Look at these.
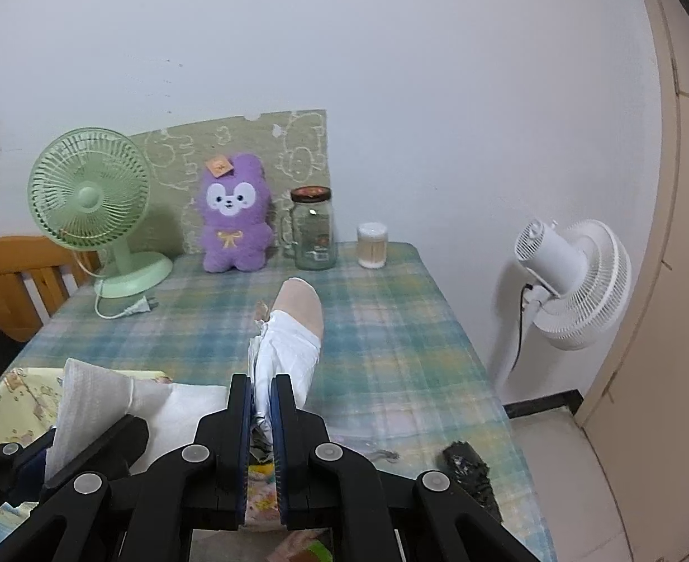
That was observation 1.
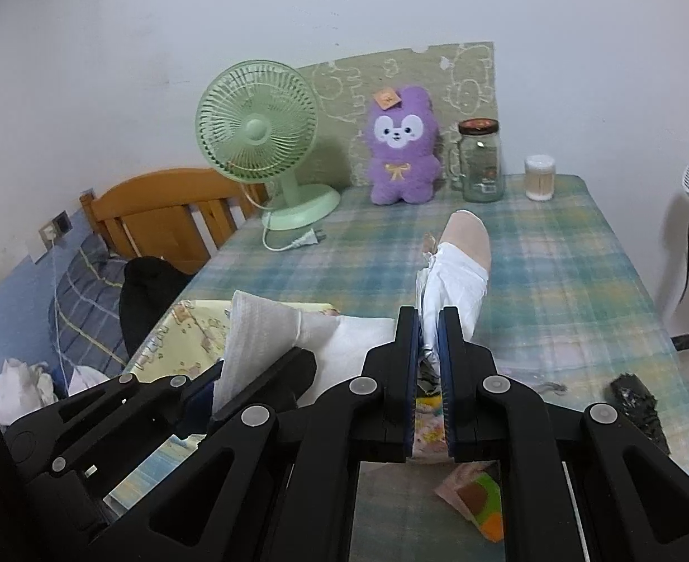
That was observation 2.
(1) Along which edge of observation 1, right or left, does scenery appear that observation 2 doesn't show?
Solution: right
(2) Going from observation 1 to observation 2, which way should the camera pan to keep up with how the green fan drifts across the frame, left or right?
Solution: right
